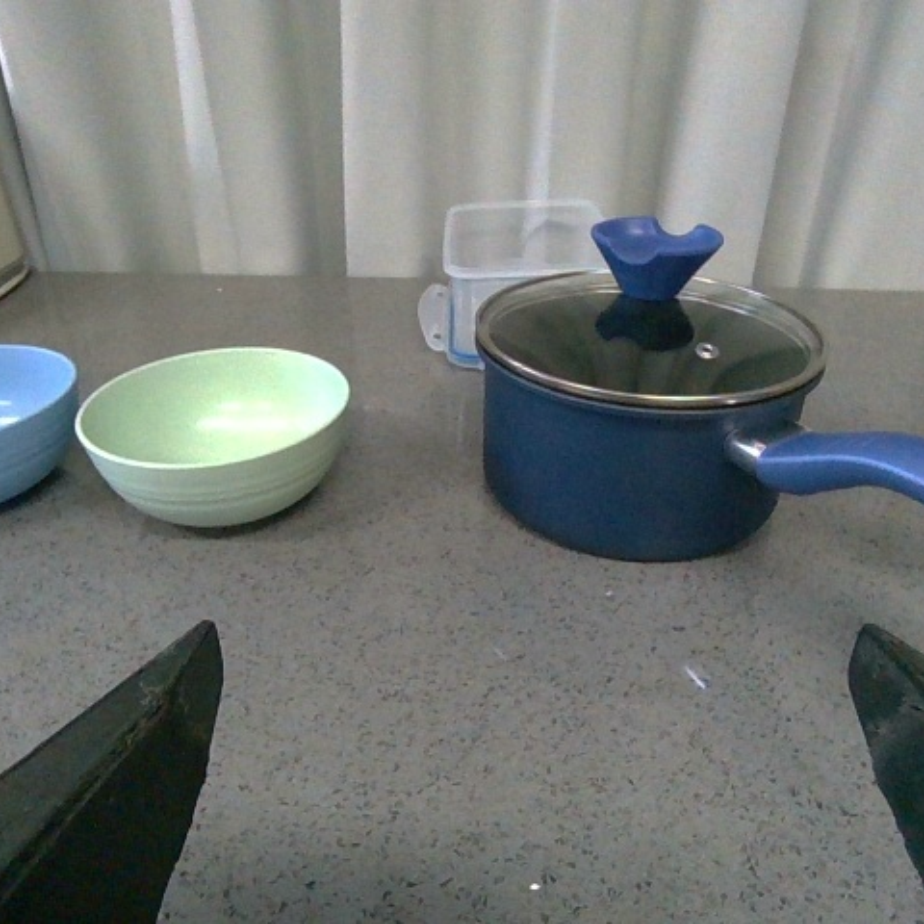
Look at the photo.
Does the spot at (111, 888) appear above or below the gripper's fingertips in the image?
The spot at (111, 888) appears below the gripper's fingertips in the image.
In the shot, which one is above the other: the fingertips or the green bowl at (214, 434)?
In the shot, the green bowl at (214, 434) is above the fingertips.
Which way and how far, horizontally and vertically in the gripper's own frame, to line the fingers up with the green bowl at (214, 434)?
You'd move 14.7 cm left and 13.0 cm down.
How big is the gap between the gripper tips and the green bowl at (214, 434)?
Close to 36.8 cm.
